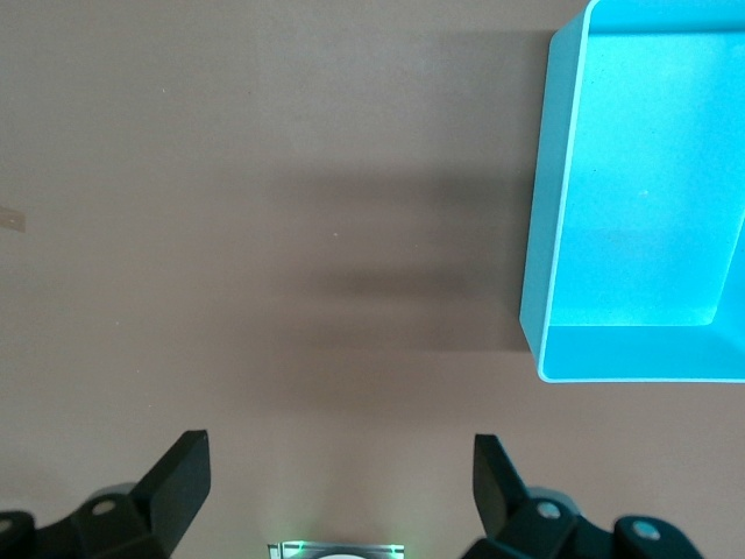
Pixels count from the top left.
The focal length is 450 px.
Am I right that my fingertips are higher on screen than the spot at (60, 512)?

Yes.

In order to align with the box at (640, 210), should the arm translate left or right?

The box at (640, 210)? right.

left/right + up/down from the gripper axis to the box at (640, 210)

Move the gripper 0.291 meters right and 0.098 meters up.

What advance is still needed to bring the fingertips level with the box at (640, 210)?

Close to 0.313 meters.

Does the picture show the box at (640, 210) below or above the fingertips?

In the picture, the box at (640, 210) is above the fingertips.

